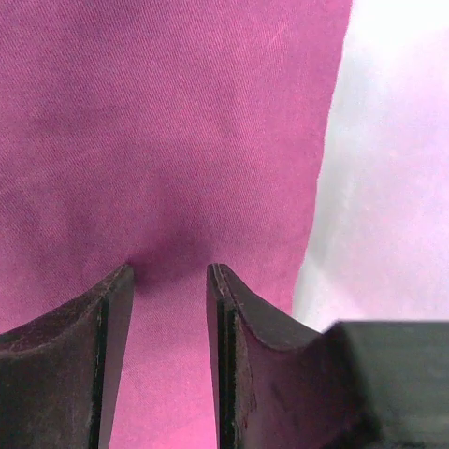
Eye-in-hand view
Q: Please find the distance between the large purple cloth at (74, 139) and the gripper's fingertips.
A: 0.061 m.
